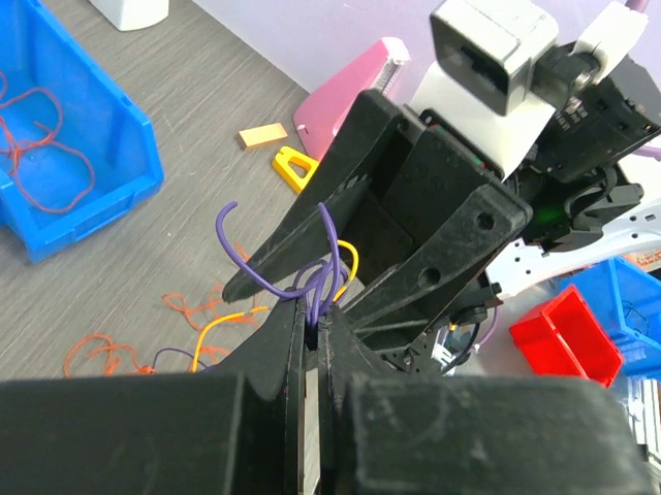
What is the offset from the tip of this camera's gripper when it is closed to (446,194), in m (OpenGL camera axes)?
(0.059, 0.043, -0.054)

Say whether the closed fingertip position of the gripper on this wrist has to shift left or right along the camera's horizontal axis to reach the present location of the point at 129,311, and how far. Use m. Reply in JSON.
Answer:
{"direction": "left", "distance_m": 0.206}

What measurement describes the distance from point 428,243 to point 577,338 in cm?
68.1

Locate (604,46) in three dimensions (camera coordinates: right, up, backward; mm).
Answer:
(97, 71, -158)

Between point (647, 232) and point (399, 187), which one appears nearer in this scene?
point (399, 187)

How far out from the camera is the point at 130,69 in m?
0.60

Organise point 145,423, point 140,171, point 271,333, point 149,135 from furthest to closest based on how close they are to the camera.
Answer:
point 140,171
point 149,135
point 271,333
point 145,423

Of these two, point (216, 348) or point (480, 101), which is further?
point (216, 348)

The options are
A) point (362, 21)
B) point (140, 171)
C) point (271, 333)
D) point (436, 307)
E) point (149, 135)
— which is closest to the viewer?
point (271, 333)

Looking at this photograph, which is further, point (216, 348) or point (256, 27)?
point (256, 27)

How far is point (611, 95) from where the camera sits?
20.6cm

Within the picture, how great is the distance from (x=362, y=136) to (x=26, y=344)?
38.6 cm

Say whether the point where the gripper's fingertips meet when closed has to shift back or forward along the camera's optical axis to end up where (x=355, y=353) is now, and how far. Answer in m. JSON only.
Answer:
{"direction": "back", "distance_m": 0.058}

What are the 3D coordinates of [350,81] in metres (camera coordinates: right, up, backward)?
(0.027, 0.227, -0.612)

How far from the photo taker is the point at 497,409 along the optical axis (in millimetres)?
33

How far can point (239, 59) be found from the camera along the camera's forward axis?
2.332 feet

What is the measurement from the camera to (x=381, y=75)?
0.58 metres

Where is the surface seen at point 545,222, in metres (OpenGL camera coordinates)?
(0.145, 0.017, -0.302)

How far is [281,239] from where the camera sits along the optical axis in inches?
8.41

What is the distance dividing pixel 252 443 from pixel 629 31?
187 mm

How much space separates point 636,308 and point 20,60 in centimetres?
107.9

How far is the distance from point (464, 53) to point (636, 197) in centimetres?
21.5

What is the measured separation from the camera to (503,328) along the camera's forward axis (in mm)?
735

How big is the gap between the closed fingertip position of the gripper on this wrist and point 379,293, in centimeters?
5.4

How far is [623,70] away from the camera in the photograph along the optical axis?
21.6 cm

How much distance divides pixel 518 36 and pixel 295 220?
118 mm

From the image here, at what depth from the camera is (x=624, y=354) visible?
2.495 ft
